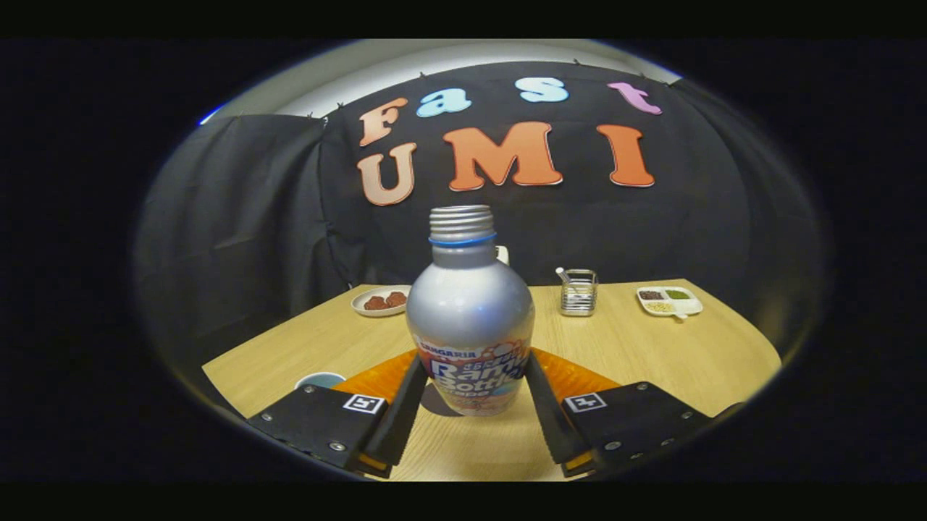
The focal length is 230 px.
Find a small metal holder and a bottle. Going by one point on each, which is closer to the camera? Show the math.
Small metal holder: pixel (578, 292), depth ≈ 47.7 cm
Bottle: pixel (471, 318), depth ≈ 9.4 cm
Depths: 9.4 < 47.7
Answer: bottle
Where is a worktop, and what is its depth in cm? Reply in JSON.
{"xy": [652, 346], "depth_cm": 29.2}
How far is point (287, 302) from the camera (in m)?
0.83
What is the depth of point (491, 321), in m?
0.10
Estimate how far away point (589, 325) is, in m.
0.42
